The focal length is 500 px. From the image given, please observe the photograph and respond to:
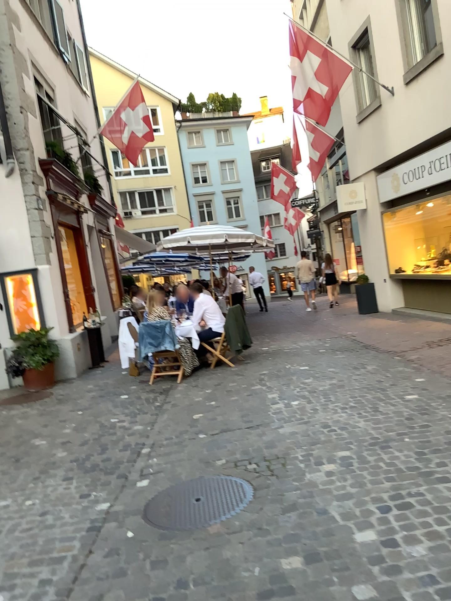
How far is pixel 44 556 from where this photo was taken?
9.23ft

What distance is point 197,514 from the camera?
305cm

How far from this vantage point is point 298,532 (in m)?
2.65

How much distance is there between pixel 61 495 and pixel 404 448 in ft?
8.08

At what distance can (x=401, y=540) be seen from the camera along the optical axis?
2.44m

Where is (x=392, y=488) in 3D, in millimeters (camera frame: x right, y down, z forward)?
(993, 1150, 2961)

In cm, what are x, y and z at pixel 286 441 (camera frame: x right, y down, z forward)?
(50, 119, 402)

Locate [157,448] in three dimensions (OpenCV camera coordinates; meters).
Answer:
(-0.59, 1.35, 4.38)

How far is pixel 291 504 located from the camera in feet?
9.75

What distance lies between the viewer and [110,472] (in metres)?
3.95

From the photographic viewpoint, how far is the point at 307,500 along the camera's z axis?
9.81 ft

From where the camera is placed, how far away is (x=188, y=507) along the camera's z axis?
3.15 meters

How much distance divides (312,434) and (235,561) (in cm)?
171

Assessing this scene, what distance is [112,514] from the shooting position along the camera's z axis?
3240mm
